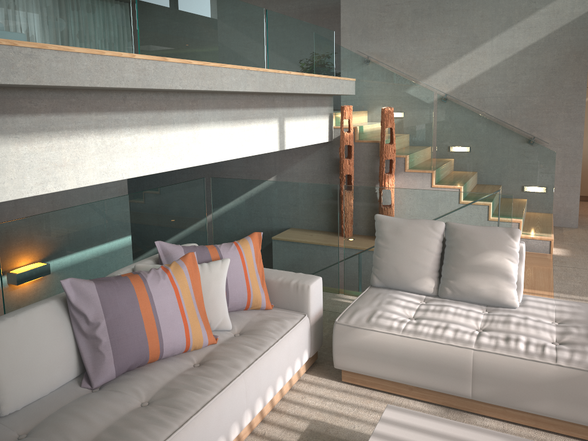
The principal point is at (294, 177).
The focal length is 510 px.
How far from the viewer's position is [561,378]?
8.05 feet

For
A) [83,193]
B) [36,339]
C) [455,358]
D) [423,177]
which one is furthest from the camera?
[423,177]

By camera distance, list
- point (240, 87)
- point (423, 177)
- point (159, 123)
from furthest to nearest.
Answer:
point (423, 177)
point (240, 87)
point (159, 123)

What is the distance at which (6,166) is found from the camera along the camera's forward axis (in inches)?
101

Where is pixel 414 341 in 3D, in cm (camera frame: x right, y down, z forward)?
(66, 89, 277)

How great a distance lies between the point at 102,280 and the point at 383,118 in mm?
4212

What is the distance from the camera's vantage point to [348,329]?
2.94 m

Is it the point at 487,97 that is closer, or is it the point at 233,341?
the point at 233,341

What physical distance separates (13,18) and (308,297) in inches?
86.2

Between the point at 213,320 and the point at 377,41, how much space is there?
18.7 ft

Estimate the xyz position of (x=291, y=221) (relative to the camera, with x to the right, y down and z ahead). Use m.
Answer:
(-0.02, 0.39, 4.60)

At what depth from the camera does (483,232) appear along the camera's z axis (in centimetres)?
325

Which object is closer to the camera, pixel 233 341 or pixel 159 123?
pixel 233 341

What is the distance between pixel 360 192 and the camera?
14.0ft

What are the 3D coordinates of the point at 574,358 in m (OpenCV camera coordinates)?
(1.38, 0.88, 2.49)

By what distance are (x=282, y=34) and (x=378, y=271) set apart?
2618mm

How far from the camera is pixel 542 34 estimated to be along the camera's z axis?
6.53 m

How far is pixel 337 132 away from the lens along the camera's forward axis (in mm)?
6467

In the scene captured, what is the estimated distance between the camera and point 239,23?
427 cm

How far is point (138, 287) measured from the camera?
2487 millimetres

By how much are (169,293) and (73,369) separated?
55 cm

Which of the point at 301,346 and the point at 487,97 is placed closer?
the point at 301,346

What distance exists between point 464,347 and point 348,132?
12.7 ft
